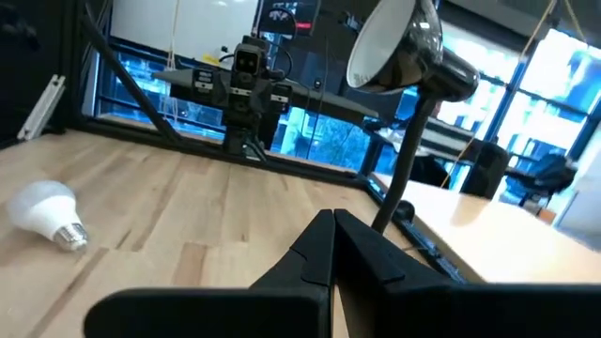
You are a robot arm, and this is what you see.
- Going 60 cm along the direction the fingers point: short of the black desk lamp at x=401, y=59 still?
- nope
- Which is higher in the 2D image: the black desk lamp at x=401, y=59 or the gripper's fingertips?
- the black desk lamp at x=401, y=59
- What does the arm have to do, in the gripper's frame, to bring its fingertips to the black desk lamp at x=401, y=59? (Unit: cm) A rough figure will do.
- right: 9 cm, up: 5 cm, forward: 25 cm
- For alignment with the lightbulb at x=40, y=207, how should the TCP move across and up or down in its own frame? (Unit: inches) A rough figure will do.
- left: 12 in, down: 4 in
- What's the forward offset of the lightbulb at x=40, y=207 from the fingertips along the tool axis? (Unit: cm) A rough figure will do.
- 19 cm
